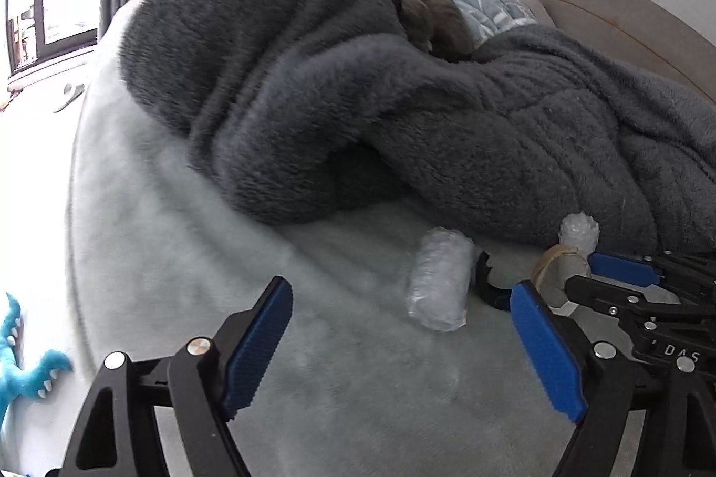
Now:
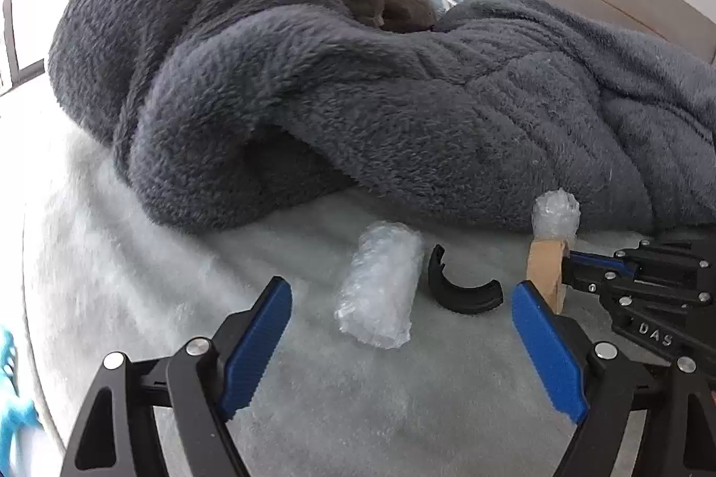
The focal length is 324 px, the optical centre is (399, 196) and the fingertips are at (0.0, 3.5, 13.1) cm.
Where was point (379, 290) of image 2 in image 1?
[445, 282]
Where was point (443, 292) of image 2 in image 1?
[487, 290]
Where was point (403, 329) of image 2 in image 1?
[459, 316]
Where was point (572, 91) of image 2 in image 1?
[596, 127]
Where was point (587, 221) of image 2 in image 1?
[601, 242]
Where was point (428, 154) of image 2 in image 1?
[487, 175]
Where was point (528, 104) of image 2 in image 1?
[558, 137]
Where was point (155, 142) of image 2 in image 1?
[263, 140]
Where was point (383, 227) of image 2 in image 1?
[443, 232]
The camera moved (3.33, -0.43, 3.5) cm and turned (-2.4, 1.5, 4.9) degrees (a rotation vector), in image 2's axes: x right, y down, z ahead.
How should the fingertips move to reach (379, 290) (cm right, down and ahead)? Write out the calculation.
Same point in image 1: (445, 282)
Lens distortion: small
Corrected for the turn = (445, 282) rotated by (2.4, -1.5, -4.9) degrees = (442, 264)
Disparity in x = 442 - 379 = 63 px
Pixels from centre = 442 - 399 = 43 px
Depth = (focal length * move right - pixels from centre * move ahead) / disparity = (324 * 3.33 - 43 * 3.5) / 63 = (1078.92 - 150.5) / 63 = 928.42 / 63 = 14.7 cm
Right of the camera: about -0.9 cm
Down from the camera: about 4.5 cm
From the fingertips = (right, down, depth) - fingertips = (-0.9, 4.5, 14.7) - (0.0, 3.5, 13.1) = (-0.9, 1.0, 1.6) cm
Between the fingers? maybe
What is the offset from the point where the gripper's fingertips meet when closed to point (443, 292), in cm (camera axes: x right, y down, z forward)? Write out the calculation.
Same point in image 1: (487, 290)
Lens distortion: too large to triangulate
Estimated depth: about 17.8 cm
Right of the camera: about 2.5 cm
Down from the camera: about 5.5 cm
From the fingertips = (right, down, depth) - fingertips = (2.5, 5.5, 17.8) - (0.0, 3.5, 13.1) = (2.5, 2.0, 4.7) cm
Between the fingers? no
